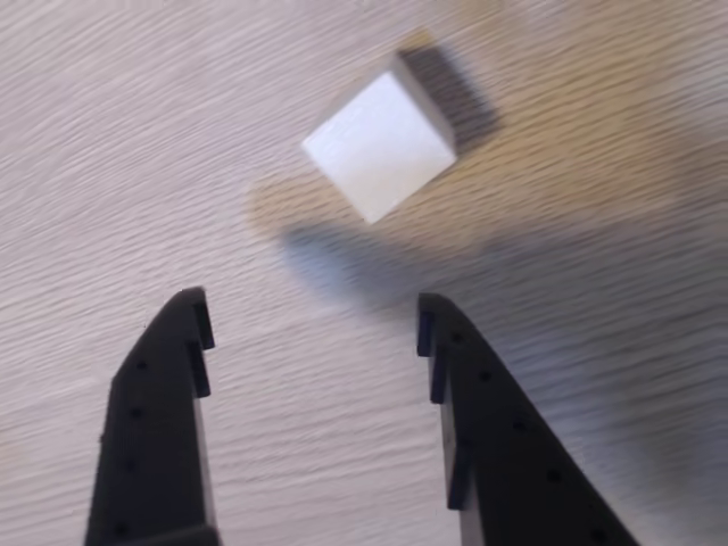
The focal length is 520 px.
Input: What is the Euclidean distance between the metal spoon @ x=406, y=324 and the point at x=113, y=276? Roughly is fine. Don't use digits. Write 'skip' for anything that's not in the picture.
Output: skip
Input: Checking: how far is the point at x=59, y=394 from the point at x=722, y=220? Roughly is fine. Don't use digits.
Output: twenty-five centimetres
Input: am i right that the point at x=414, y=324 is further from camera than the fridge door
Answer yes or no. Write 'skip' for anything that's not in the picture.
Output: skip
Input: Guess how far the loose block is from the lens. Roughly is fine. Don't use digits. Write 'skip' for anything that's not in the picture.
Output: twelve centimetres
